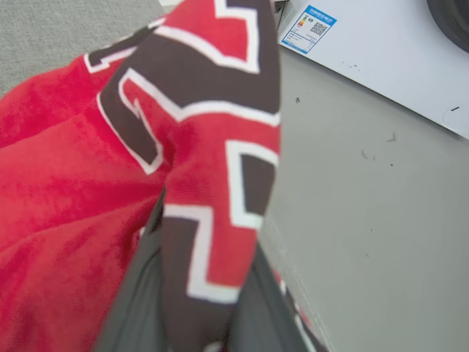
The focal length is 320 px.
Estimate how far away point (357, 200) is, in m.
0.626
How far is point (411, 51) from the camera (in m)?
0.674
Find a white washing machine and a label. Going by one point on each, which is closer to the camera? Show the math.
White washing machine: at (460, 18), depth ~ 55.0 cm
Label: at (313, 24), depth ~ 71.8 cm
Comparison: 55.0 < 71.8
Closer: white washing machine
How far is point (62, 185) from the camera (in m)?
0.117
